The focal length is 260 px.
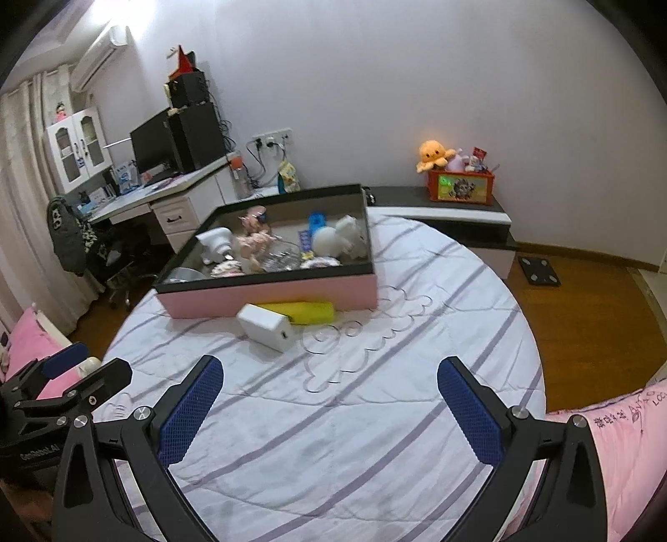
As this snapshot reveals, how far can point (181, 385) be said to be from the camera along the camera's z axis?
0.08 metres

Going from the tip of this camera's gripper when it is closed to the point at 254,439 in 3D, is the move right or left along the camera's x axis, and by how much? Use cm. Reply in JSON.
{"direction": "left", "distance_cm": 6.2}

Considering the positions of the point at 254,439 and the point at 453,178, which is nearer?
the point at 254,439

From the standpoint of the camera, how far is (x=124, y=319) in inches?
57.41

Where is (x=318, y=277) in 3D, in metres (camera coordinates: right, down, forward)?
(-0.010, -0.008, 0.250)

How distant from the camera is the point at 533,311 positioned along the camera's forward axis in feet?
3.25

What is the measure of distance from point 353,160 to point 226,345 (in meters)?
1.29

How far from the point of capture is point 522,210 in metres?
1.17

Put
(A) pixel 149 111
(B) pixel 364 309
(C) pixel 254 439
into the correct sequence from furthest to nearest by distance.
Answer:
(A) pixel 149 111
(B) pixel 364 309
(C) pixel 254 439

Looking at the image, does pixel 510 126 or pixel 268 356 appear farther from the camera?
pixel 510 126

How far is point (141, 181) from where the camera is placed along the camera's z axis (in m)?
1.58

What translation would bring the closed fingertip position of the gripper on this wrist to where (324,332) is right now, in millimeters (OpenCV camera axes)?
(-5, 11, 130)

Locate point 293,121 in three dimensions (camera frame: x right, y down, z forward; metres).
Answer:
(-0.191, -0.903, 1.194)

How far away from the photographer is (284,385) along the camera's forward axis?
0.717 feet

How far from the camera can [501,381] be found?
0.576 ft

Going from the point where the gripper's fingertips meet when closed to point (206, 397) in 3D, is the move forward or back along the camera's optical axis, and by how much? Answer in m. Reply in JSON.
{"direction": "back", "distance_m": 0.041}

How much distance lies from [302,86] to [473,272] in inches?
52.05

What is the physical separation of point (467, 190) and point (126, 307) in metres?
2.32

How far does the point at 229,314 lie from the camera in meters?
0.29

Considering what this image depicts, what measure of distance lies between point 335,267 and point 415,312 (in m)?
0.10

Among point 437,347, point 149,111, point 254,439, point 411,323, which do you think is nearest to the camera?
point 254,439

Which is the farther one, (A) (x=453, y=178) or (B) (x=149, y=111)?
(B) (x=149, y=111)

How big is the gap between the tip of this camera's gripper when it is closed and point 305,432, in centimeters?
9.8

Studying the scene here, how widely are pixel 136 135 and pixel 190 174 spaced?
0.79 m

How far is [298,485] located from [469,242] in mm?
1155

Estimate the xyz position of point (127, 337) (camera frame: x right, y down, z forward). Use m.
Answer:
(-0.298, 0.077, 0.290)

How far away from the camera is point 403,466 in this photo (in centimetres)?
14.6
